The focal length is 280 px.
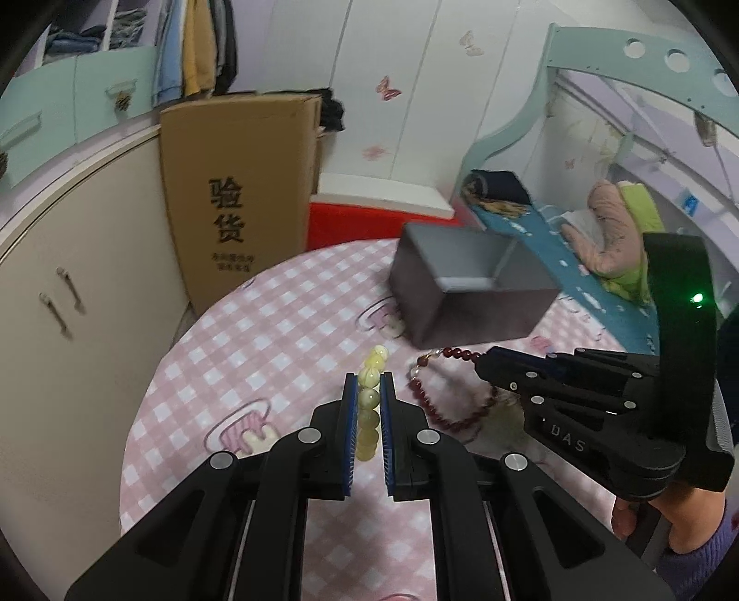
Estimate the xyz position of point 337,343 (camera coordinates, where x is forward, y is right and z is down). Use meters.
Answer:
(0.227, -0.027, 0.027)

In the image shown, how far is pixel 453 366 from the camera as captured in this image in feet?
0.76

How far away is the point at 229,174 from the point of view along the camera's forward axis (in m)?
0.66

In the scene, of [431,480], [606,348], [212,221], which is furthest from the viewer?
[212,221]

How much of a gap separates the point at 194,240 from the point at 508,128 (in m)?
1.61

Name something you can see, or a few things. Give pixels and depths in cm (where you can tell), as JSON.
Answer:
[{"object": "pale yellow bead bracelet", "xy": [372, 398]}, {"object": "tall cardboard carton", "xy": [240, 199], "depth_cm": 72.6}]

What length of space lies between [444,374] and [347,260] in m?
0.16

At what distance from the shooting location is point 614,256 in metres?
1.00

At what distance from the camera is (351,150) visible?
52.17 inches

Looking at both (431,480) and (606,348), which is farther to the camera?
(606,348)

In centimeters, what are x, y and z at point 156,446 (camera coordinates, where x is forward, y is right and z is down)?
(13.3, -14.2, 9.0)

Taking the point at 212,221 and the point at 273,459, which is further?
the point at 212,221

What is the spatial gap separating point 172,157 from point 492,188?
1362 mm

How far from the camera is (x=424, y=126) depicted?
124.6 cm

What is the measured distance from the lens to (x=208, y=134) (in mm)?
564

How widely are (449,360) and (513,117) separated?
1.63 m

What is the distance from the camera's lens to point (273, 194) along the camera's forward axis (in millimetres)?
735

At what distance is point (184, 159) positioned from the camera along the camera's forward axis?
59.9 cm
